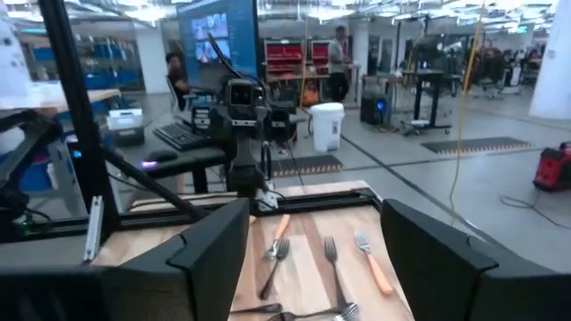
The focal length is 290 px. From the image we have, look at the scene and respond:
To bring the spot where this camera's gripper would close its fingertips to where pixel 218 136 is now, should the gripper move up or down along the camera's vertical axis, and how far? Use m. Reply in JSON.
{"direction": "up", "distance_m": 0.066}

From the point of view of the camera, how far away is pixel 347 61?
5.390 meters

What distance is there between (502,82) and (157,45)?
21.299 ft

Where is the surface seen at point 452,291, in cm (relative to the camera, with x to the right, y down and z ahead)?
(3.8, 3.0, 6.7)

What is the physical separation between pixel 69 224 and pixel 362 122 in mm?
4964

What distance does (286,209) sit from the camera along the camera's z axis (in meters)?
0.827

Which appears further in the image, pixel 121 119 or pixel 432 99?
pixel 432 99

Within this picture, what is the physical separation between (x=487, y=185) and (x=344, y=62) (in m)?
3.448

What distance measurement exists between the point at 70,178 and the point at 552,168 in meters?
4.037

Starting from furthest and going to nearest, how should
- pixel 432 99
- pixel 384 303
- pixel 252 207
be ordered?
pixel 432 99 → pixel 252 207 → pixel 384 303

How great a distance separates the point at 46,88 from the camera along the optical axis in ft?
7.143

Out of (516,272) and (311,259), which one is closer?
(516,272)

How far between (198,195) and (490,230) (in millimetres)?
2195

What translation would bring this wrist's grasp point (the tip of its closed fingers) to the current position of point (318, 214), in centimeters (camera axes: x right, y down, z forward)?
(7.4, 13.0, 71.6)

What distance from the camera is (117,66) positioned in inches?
197.28

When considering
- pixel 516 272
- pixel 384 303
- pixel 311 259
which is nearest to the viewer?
pixel 516 272

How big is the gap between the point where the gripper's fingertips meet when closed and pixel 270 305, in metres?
0.483

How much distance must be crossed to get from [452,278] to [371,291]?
0.545m

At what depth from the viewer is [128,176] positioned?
721 mm

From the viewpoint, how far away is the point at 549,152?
2.572 m

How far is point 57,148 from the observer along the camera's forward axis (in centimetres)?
211.1

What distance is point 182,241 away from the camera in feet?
0.234

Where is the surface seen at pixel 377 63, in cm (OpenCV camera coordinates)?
(165.5, -184.2, 538.9)

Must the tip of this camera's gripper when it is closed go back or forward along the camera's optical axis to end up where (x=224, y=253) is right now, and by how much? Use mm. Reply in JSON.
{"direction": "back", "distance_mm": 30}

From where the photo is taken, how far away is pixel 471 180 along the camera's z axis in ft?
9.612

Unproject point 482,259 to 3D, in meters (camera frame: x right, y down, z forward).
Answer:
(0.042, 0.021, 0.063)

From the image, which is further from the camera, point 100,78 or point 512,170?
point 100,78
